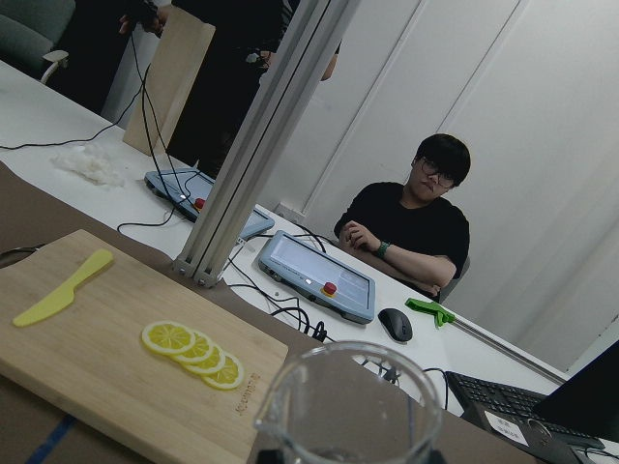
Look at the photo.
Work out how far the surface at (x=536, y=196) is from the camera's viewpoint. ~243.0 centimeters.
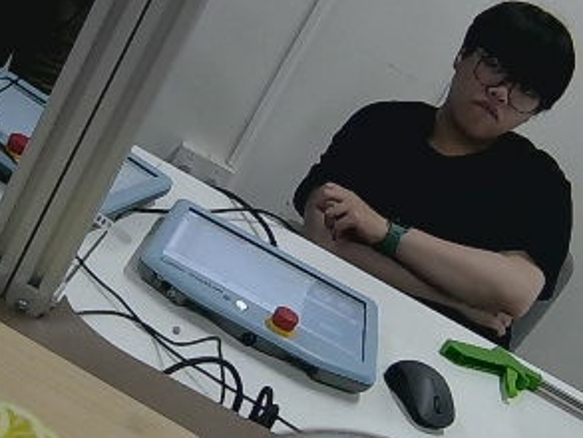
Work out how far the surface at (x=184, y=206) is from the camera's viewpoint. ~116.4 centimeters.
